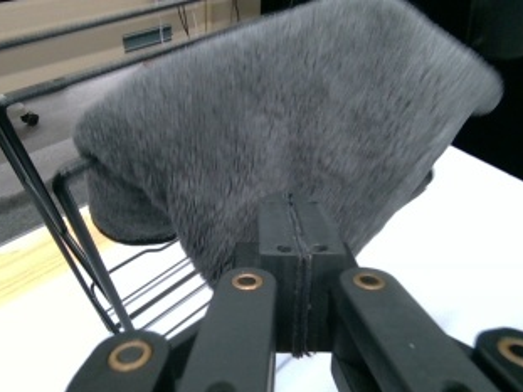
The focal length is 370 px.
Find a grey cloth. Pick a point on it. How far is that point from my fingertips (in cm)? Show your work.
Where the fingertips would meet: pixel (280, 226), depth ~ 11.4 cm
Grey cloth: pixel (316, 105), depth ~ 14.3 cm
Forward = object depth - fingertip depth = 14.3 - 11.4 = 2.9 cm
Right of the fingertips ~ 1.7 cm
Down from the fingertips ~ -4.5 cm
Straight-line distance = sqrt(forward**2 + right**2 + down**2) = sqrt(2.9**2 + 1.7**2 + (-4.5)**2) = 5.6 cm
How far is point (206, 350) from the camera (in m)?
0.054
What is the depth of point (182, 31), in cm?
149.4
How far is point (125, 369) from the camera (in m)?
0.054
